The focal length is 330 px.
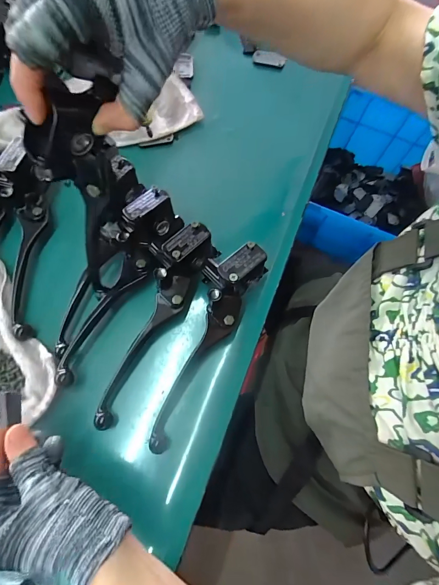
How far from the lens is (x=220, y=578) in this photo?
0.87 metres

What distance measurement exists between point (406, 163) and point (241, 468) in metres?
0.87

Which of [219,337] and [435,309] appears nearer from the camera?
[435,309]

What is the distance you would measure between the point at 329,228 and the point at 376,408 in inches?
21.00

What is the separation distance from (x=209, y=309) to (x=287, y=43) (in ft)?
0.83

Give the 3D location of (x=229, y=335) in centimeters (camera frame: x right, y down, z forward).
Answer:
(1.1, 4.8, 36.1)

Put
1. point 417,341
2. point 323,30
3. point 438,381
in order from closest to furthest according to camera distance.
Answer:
1. point 438,381
2. point 417,341
3. point 323,30

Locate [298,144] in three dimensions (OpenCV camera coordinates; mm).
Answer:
(126, -237, 523)

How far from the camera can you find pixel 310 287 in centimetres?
57.5

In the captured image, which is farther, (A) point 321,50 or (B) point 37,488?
(A) point 321,50

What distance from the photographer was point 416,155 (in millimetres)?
859

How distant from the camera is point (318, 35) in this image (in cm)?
27.5

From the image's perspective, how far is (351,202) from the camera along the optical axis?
35.16 inches

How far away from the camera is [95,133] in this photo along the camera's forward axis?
22.5cm

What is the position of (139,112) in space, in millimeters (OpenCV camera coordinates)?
(-53, -119, 217)

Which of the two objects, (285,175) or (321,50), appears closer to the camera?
(321,50)

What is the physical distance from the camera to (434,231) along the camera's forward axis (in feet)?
0.79

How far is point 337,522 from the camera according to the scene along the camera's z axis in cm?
40.3

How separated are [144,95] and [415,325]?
24.2 centimetres

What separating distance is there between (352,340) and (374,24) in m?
0.27

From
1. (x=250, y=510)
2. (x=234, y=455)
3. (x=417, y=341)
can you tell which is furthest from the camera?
(x=234, y=455)

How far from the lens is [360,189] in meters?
0.90

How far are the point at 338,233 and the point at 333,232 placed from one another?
1.1 cm
